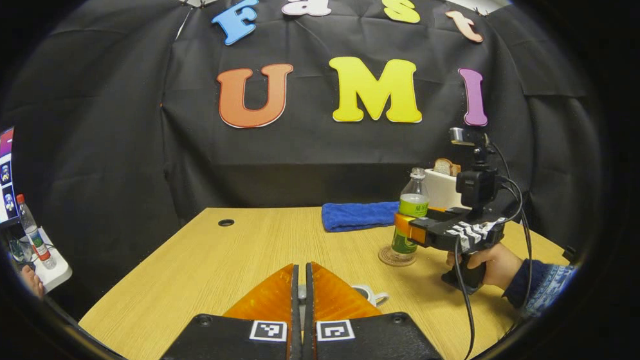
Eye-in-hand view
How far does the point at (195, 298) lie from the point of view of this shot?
24.5 cm.
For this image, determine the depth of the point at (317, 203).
73.0 cm.
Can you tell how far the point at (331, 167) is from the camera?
70.3 cm.
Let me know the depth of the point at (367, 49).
64.0 cm.
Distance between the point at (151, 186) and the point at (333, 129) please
73.7 cm.
